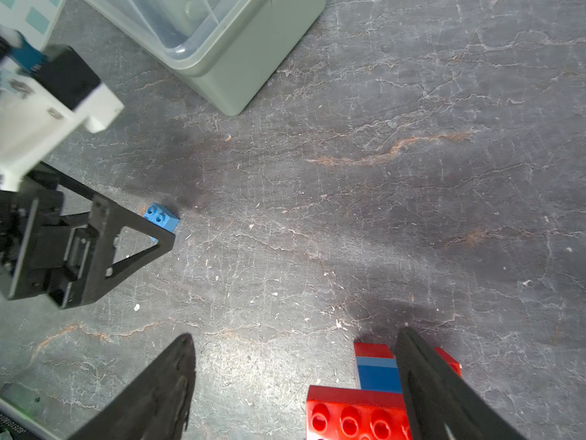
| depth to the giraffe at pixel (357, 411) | 13.9 cm. |
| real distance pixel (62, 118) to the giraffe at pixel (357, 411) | 25.3 cm. |
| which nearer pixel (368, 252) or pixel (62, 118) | Pixel (62, 118). |
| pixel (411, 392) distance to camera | 9.2 cm. |
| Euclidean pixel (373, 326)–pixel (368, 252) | 6.9 cm. |
